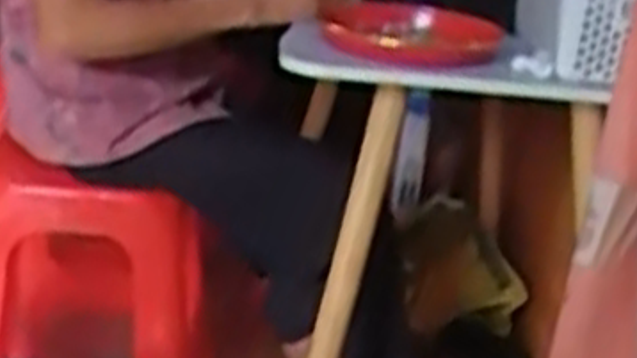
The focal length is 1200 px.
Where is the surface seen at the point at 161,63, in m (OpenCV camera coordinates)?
(-0.195, -0.143, 1.507)

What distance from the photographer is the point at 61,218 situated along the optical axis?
1.525m

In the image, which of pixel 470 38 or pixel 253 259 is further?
pixel 253 259

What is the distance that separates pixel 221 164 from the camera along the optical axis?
5.231ft

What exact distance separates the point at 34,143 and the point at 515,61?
0.603 meters

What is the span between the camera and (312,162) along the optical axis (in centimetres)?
152.4

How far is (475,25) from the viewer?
4.513 feet

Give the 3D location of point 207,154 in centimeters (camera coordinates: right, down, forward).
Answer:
(-14.7, -3.3, 160.0)

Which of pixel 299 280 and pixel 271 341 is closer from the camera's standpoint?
pixel 299 280

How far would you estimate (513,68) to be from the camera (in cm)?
126.8

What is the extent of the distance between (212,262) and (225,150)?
223mm

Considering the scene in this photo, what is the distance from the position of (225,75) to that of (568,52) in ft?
1.449

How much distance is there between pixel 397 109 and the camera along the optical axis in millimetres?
1316

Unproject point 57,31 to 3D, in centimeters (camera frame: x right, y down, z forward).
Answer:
(-28.1, -15.9, 131.7)

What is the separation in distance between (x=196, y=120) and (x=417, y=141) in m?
0.834

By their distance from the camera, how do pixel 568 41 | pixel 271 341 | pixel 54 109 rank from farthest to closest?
pixel 271 341
pixel 54 109
pixel 568 41

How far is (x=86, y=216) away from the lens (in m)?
1.507

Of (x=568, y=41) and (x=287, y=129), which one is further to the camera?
(x=287, y=129)

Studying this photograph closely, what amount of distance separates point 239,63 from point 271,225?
22.0 cm

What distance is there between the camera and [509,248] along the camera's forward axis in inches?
80.20

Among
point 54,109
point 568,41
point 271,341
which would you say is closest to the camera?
point 568,41

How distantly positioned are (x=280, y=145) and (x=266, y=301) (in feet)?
0.755

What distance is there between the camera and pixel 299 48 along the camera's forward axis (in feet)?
4.320
